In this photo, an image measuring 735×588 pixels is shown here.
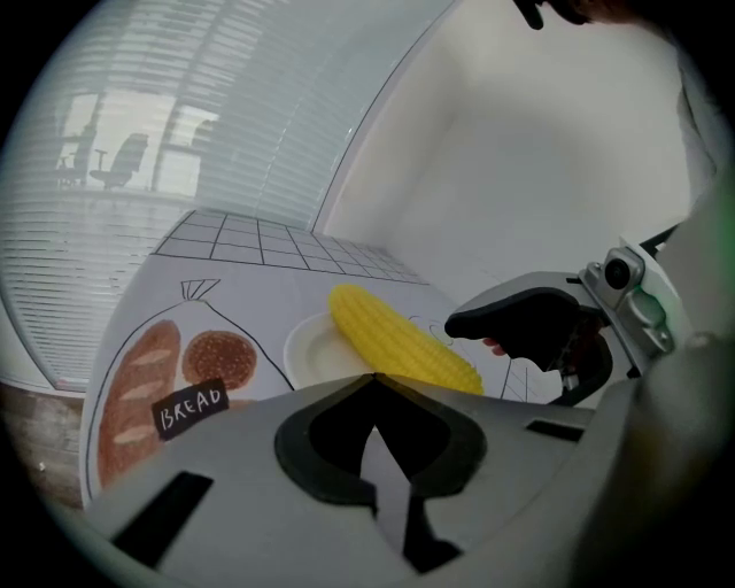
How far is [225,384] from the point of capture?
82mm

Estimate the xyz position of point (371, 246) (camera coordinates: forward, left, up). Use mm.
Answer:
(600, -11, 162)

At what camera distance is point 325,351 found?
14.1 cm

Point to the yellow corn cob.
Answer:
(402, 341)

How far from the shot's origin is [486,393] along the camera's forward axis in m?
0.183

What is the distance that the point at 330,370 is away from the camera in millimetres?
130

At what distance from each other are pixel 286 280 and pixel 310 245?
16.7 centimetres

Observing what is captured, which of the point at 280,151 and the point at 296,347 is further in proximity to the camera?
the point at 280,151

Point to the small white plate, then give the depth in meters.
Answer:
[308, 353], 0.131 meters

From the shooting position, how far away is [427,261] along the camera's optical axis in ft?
1.749

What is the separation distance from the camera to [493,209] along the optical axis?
0.392 m

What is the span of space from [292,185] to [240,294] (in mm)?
347

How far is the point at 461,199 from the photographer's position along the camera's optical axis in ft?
1.497

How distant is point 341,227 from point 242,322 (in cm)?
42.4

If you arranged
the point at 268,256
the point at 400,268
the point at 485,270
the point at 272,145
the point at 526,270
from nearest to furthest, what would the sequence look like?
the point at 268,256
the point at 272,145
the point at 526,270
the point at 485,270
the point at 400,268

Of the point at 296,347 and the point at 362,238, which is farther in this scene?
the point at 362,238

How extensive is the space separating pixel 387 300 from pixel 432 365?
175 mm

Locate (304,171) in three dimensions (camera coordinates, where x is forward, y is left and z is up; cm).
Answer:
(36.1, 15.6, 29.6)

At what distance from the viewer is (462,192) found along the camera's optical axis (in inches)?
17.82
